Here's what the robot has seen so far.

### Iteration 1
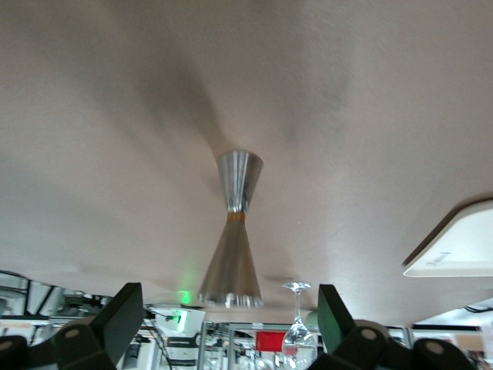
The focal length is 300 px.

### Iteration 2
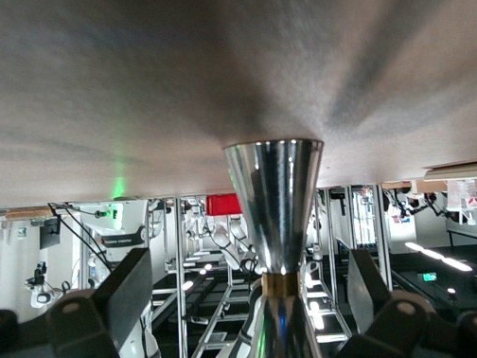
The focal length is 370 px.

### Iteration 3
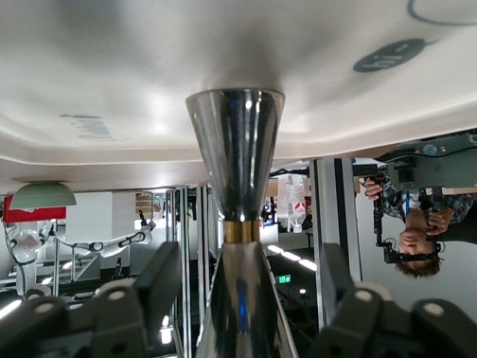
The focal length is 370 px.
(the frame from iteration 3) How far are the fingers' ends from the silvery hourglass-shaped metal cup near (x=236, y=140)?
Estimated at 6.8 centimetres.

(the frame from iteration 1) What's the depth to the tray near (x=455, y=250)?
Its depth is about 43.8 centimetres.

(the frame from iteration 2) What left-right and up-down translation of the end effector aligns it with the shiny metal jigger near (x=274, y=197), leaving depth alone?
Just 1.1 centimetres to the right and 4.2 centimetres up.

